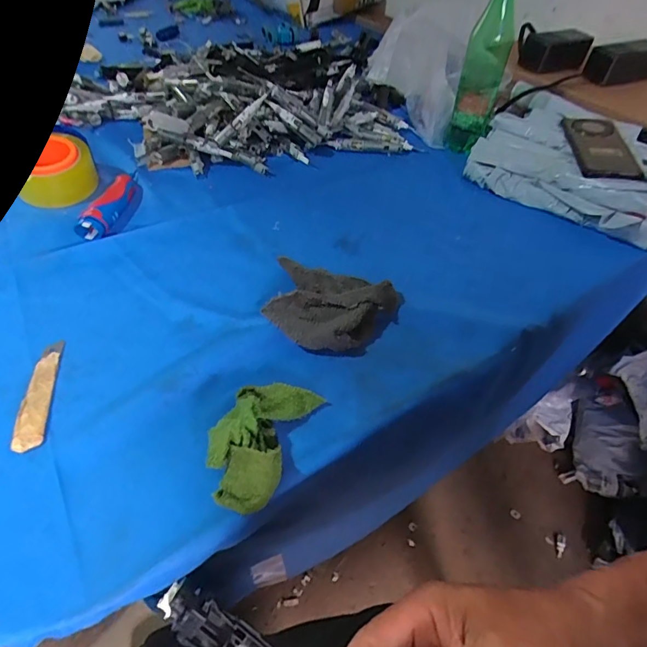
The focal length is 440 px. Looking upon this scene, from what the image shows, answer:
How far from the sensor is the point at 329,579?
2.816 ft

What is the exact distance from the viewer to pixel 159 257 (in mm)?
520

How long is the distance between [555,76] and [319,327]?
0.634 metres

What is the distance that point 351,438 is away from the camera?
37.2 centimetres

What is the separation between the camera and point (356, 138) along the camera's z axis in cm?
72.3

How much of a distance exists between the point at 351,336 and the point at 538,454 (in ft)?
2.737

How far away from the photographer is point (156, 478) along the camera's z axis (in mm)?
345

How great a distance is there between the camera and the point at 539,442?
1.043 meters

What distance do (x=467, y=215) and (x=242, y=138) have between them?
1.192ft

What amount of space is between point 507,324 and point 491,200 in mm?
243

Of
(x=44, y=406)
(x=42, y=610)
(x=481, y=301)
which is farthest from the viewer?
(x=481, y=301)

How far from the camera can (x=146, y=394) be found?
1.262ft

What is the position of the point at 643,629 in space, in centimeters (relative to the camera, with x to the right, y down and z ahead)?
(16.7, 15.9, 22.8)

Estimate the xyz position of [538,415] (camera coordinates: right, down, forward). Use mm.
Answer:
(498, 212, 1010)

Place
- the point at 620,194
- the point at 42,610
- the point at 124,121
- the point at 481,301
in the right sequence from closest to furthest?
the point at 42,610, the point at 481,301, the point at 620,194, the point at 124,121

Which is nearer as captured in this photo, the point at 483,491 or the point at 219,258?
the point at 219,258

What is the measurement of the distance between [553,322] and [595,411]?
2.132ft

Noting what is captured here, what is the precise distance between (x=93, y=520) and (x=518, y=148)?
69.0 cm

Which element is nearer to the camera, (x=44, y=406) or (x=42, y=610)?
(x=42, y=610)

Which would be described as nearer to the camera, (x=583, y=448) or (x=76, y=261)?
(x=76, y=261)

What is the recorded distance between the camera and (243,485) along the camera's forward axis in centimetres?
31.0

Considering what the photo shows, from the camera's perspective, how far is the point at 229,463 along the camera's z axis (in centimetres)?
31.9

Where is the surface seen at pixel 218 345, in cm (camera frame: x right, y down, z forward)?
(-10.2, 2.2, 42.5)
